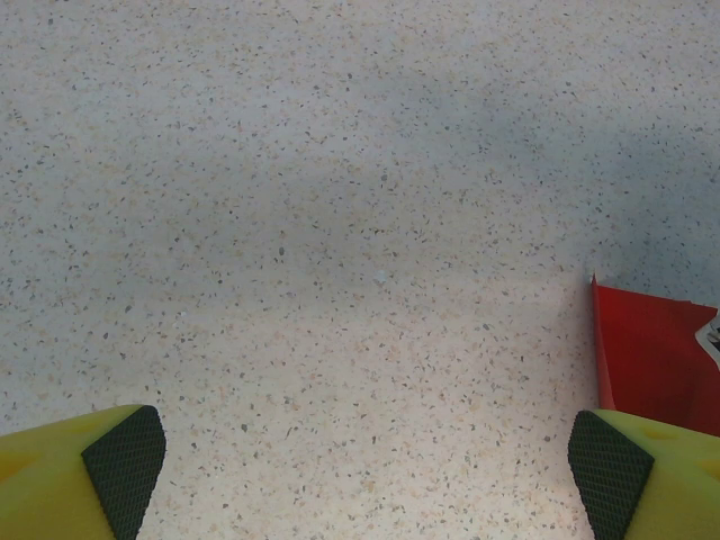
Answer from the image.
### From this vantage point, how far off is the red paper at column 653, row 354? Report lengths in centimetres. Leave out the unit.
27.8

### in the picture how much farther away the surface at column 66, row 41 is than the surface at column 447, row 520
Report lengths in centimetres. Leave out the unit.
6.0

### Looking at this photo, what's the depth of the surface at column 689, row 402? Report lengths in centimetres. Leave out the unit.
27.2

### Compute the depth of the surface at column 410, row 199 in camera coordinates. Report lengths in centimetres. Leave out the unit.
29.4

### Say the depth of the surface at column 133, row 473. Report lengths in centimetres. Leave out the unit.
8.2

